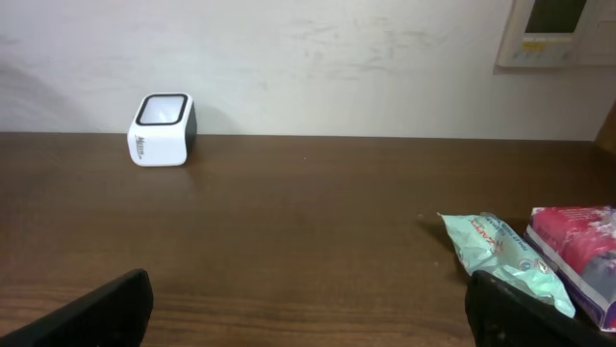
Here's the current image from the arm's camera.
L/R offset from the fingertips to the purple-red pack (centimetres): right: 25.2
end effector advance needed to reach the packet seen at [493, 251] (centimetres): 16.9
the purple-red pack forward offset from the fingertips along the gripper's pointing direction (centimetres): 17.4
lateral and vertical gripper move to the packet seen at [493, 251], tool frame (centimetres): right: 18.0, down: 12.1
